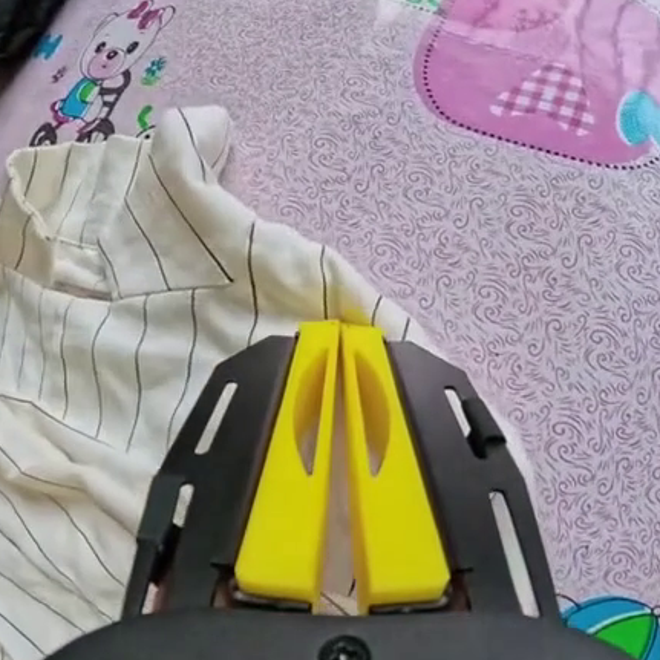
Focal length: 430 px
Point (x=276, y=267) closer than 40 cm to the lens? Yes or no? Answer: yes
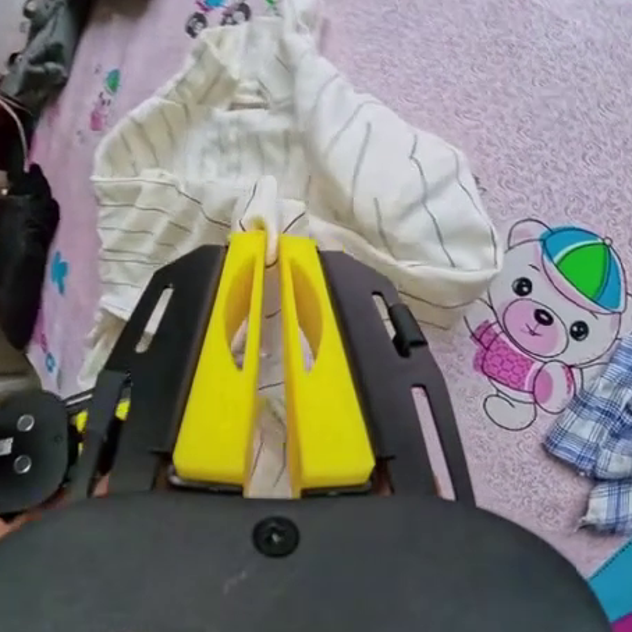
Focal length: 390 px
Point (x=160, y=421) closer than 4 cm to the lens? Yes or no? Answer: no
